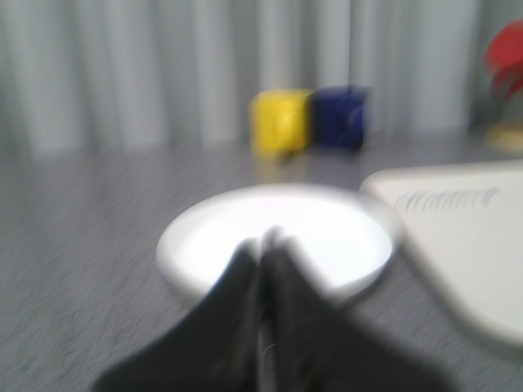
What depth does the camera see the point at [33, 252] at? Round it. The distance between the camera and the point at [33, 252] comes out to 36 centimeters.
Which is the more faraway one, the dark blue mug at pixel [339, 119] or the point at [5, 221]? Seen from the camera, of the dark blue mug at pixel [339, 119] and the point at [5, 221] the further one is the dark blue mug at pixel [339, 119].
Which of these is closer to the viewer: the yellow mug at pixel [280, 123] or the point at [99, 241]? Of the yellow mug at pixel [280, 123] and the point at [99, 241], the shallower in depth is the point at [99, 241].
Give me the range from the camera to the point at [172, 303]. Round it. The point at [172, 303] sits 28 centimeters from the camera.
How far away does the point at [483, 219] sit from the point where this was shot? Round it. The point at [483, 219] is at a depth of 36 centimeters.
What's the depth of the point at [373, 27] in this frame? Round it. The estimated depth of the point at [373, 27] from the camera is 64 centimeters.
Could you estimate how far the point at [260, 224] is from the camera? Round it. The point at [260, 224] appears at a camera distance of 39 centimeters.
